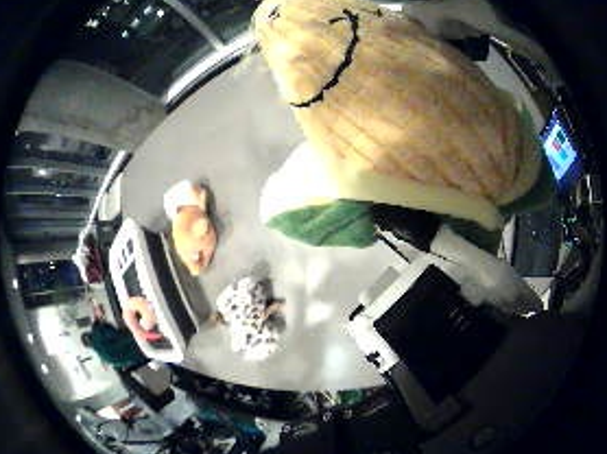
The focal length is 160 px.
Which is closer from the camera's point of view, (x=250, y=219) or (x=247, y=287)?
(x=247, y=287)

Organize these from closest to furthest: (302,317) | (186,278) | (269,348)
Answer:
(269,348), (302,317), (186,278)

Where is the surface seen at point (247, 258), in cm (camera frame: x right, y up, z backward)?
(-11.7, -6.7, -33.1)

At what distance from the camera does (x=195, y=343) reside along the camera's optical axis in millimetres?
385

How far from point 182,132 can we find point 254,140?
30.3 centimetres

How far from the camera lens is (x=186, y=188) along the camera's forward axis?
29.6 cm

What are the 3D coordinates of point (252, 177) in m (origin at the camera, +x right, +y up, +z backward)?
(-0.108, 0.104, -0.328)

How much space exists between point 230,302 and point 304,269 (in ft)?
0.48

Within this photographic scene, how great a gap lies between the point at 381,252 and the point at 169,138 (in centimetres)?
70.4

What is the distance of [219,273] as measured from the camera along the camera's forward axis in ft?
1.15

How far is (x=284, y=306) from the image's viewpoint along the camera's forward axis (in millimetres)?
309

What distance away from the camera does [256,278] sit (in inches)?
12.81

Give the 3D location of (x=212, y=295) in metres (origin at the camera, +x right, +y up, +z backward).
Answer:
(-0.225, -0.171, -0.357)

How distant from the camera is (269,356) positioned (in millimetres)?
319

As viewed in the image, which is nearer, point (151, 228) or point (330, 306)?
point (330, 306)

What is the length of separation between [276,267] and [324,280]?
3.79 inches

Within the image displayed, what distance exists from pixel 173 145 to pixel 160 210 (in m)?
0.22

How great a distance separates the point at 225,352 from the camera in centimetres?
35.3

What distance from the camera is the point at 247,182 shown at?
331 mm

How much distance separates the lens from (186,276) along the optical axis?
1.250 ft

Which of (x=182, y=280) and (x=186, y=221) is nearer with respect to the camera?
(x=186, y=221)

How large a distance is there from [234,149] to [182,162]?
19.7 centimetres

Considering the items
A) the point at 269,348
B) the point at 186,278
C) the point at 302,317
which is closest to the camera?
the point at 269,348
